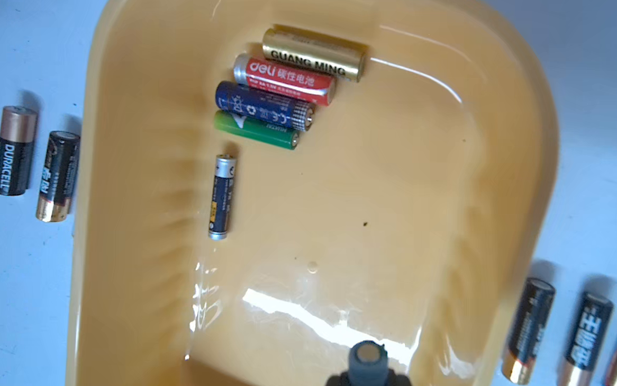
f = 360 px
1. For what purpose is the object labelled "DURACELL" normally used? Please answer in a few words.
Powering small electronic devices
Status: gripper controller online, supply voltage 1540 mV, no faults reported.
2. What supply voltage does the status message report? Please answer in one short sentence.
The reported supply voltage is 1540 mV.
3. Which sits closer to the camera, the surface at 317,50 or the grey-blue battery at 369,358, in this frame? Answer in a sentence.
The grey-blue battery at 369,358 is closest.
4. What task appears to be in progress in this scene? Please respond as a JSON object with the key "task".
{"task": "collecting or sorting batteries in a tray"}
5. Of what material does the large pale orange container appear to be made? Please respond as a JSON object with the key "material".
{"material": "plastic"}
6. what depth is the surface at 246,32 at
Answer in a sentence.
It's about 0.179 m away.
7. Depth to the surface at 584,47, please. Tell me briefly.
Somewhere near 0.143 m.
